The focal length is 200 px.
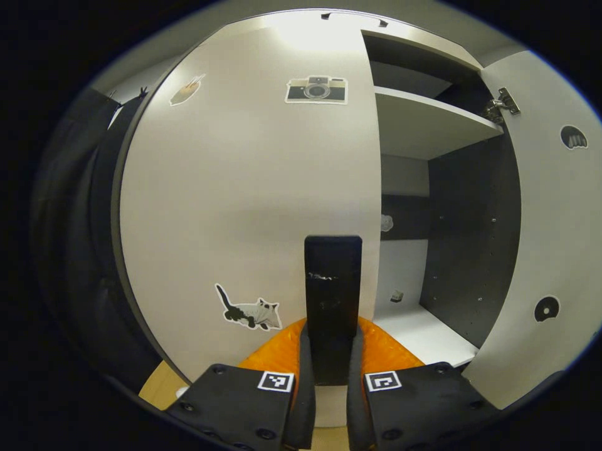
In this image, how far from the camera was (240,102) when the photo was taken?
136mm

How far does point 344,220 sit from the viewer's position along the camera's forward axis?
137mm

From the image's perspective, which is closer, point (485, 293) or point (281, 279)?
point (281, 279)

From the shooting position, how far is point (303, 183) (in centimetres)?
13.8

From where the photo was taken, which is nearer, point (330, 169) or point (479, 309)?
point (330, 169)

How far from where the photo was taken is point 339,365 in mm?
101

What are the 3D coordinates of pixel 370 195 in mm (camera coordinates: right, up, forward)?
(48, 24, 134)

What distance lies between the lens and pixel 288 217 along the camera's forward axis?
0.460 ft

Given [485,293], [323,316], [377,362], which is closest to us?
[377,362]

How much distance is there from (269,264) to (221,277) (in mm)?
45

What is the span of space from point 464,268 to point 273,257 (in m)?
0.366

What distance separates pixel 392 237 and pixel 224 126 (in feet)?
1.379

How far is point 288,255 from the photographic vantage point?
142mm

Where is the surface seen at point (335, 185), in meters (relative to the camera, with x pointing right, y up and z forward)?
(0.023, 0.032, 0.136)

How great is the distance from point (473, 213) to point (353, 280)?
1.084 feet

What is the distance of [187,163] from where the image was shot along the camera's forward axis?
0.143 metres

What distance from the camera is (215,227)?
145mm

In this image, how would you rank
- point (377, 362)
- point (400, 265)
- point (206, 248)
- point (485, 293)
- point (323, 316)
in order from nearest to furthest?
point (377, 362), point (323, 316), point (206, 248), point (485, 293), point (400, 265)

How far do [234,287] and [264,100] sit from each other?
0.572 ft

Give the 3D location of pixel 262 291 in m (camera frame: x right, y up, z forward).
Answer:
(-0.031, -0.058, 0.147)

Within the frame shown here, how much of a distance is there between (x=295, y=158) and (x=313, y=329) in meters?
0.131

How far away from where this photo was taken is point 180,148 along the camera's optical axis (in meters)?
0.143
